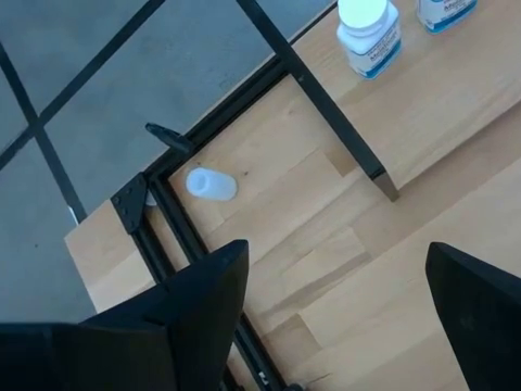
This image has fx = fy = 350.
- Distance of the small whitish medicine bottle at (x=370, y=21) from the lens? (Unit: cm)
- 27.6 cm
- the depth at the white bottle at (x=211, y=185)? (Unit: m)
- 0.394 m
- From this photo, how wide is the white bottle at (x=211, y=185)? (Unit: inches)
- 1.2 in
